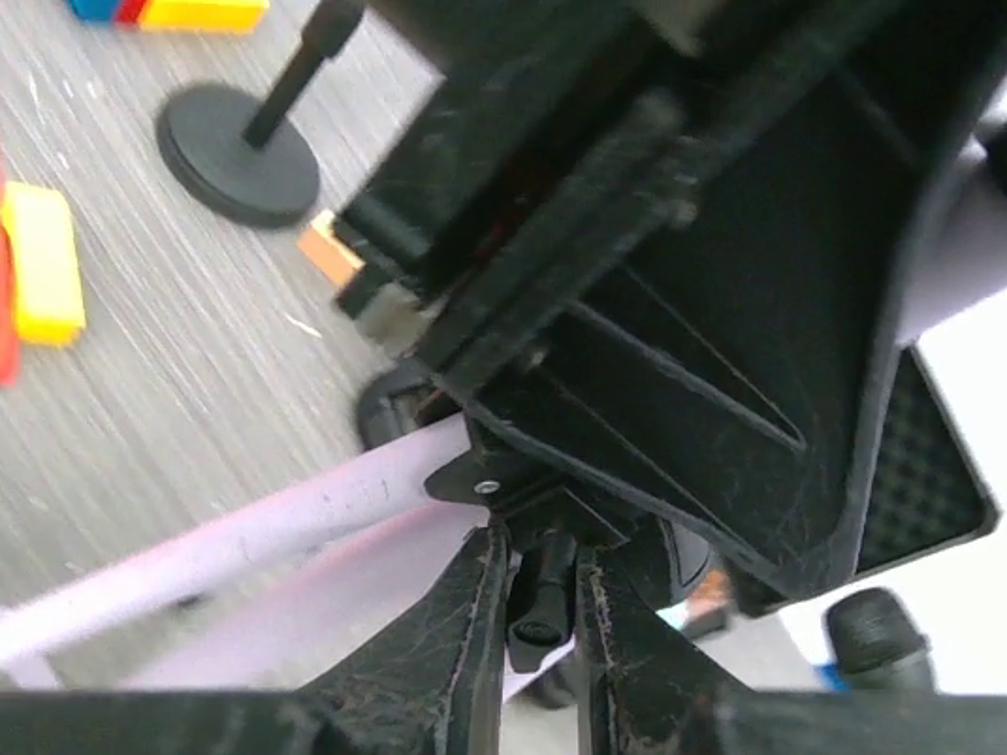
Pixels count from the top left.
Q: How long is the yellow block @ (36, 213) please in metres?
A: 0.078 meters
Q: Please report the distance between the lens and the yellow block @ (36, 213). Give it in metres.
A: 0.392 meters
